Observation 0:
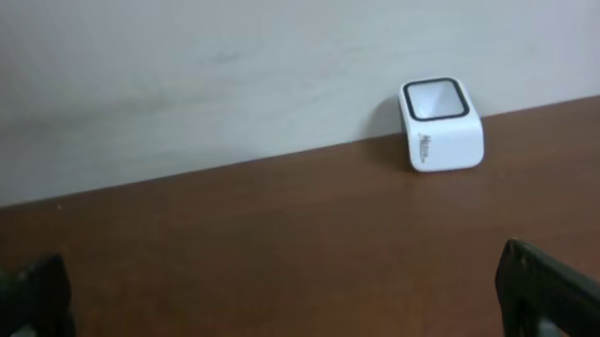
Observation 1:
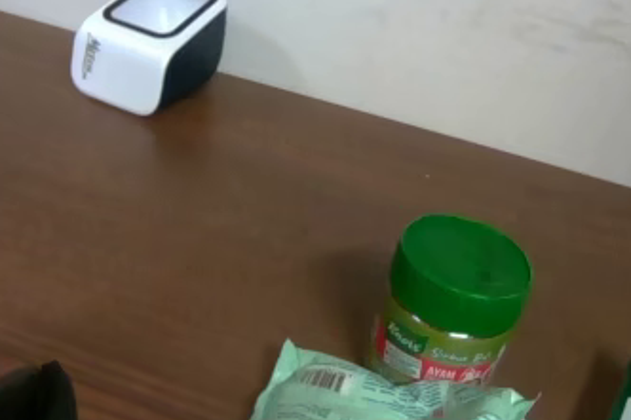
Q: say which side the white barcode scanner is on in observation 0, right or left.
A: right
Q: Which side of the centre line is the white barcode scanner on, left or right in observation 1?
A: left
